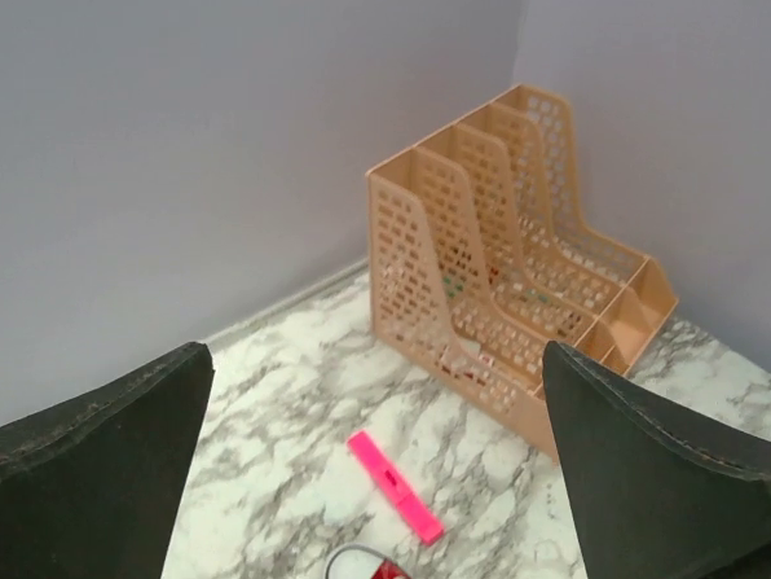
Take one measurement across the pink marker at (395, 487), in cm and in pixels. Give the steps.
True span ≈ 15.5 cm
Edge pixels: (353, 436), (436, 538)
Span in pixels = √((436 - 353)² + (538 - 436)²) = 132 px
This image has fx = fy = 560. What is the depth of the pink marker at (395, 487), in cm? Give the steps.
Distance from the camera = focal length × true span / span in pixels = 560 × 15.5 / 132 = 65.8 cm
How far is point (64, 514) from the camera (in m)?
0.083
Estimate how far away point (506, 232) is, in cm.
79.0
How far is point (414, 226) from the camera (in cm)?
64.5
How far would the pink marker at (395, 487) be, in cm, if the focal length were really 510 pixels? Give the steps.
Distance from the camera = focal length × true span / span in pixels = 510 × 15.5 / 132 = 59.9 cm
